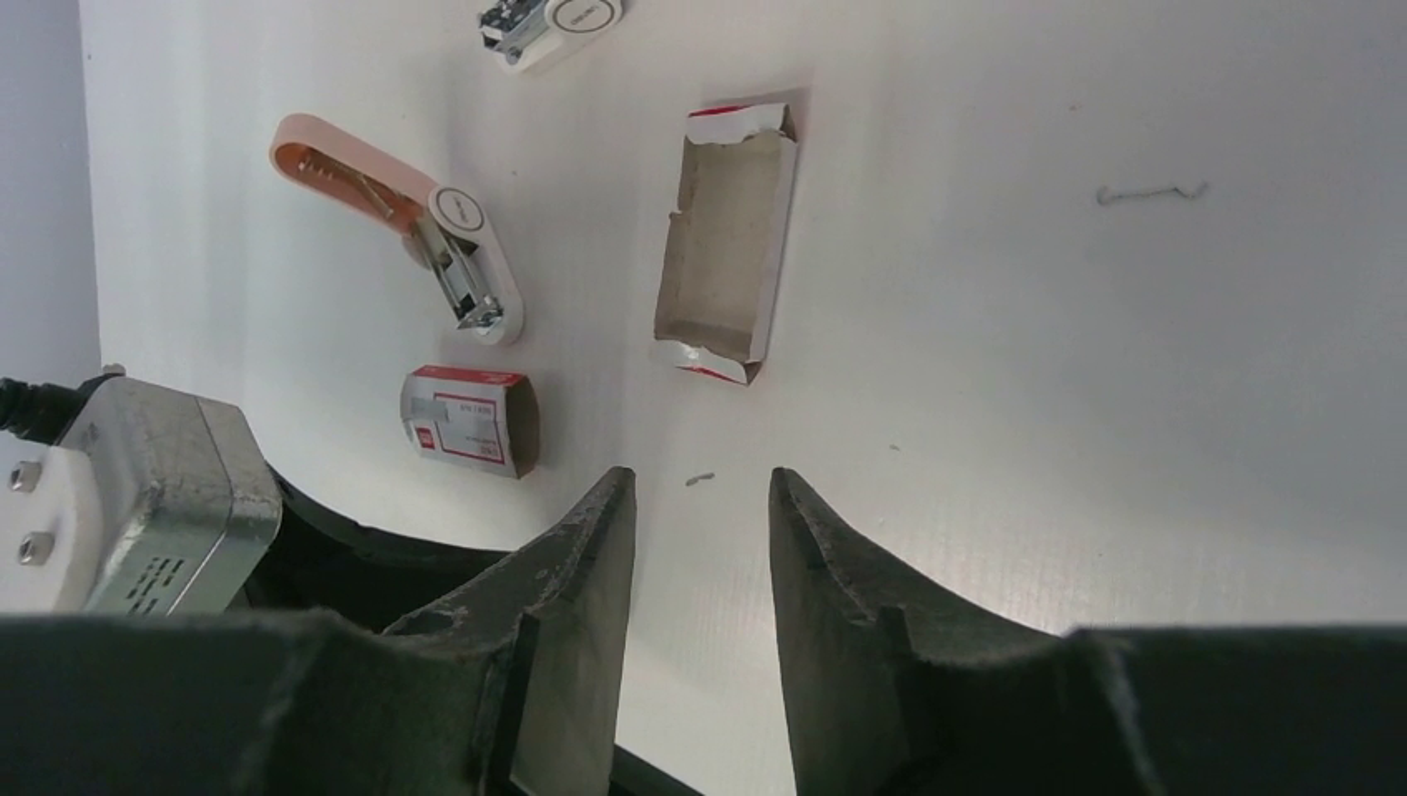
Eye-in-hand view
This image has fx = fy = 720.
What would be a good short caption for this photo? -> Robot gripper above staplers and small boxes
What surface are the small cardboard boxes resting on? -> They are resting on a white tabletop.
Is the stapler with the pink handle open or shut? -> The stapler with the pink handle is open.
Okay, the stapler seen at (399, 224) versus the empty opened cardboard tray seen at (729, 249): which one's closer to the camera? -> empty opened cardboard tray
